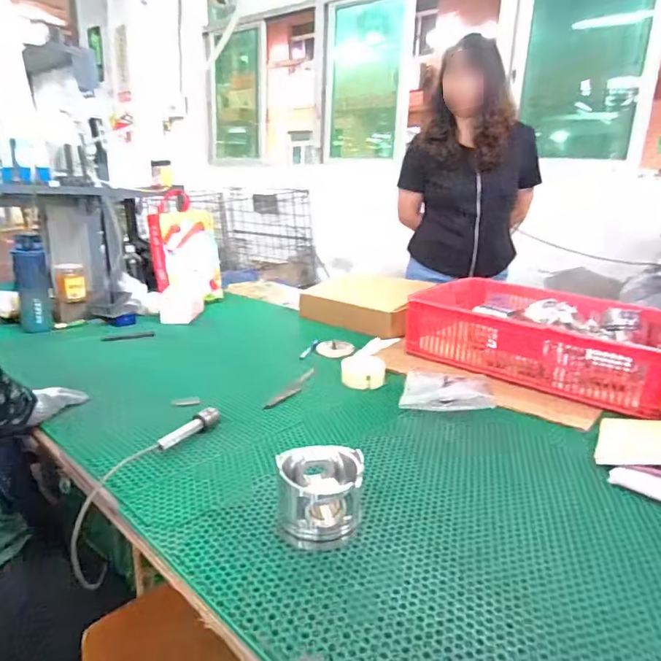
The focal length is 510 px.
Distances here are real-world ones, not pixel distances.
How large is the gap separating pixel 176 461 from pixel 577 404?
0.813 meters

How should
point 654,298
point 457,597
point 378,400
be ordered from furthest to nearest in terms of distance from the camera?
point 654,298 > point 378,400 > point 457,597

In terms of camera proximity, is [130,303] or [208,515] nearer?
[208,515]

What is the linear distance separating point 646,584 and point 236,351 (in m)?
1.067

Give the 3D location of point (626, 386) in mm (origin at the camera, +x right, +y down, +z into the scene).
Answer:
(599, 113, 1037)

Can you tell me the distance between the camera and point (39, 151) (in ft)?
4.727

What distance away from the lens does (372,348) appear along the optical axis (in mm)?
1390

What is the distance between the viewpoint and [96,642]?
2.599ft

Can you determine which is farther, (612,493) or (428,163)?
(428,163)

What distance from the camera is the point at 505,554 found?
652mm

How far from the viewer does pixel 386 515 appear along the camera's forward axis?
0.717 m

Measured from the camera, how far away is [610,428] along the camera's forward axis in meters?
1.046

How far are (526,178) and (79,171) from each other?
1390 millimetres

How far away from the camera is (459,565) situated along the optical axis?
0.632m

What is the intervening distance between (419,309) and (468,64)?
30.83 inches

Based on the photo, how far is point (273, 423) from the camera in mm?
956

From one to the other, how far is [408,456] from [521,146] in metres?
1.203

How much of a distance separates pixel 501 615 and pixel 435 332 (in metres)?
0.779

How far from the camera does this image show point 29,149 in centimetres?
141.3

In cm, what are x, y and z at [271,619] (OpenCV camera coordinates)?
(-6.3, 30.9, 54.6)

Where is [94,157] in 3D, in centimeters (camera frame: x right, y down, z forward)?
(-70.7, -51.9, 153.5)

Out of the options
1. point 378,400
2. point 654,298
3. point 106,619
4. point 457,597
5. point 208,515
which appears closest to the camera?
point 457,597

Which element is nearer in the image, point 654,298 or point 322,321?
point 322,321
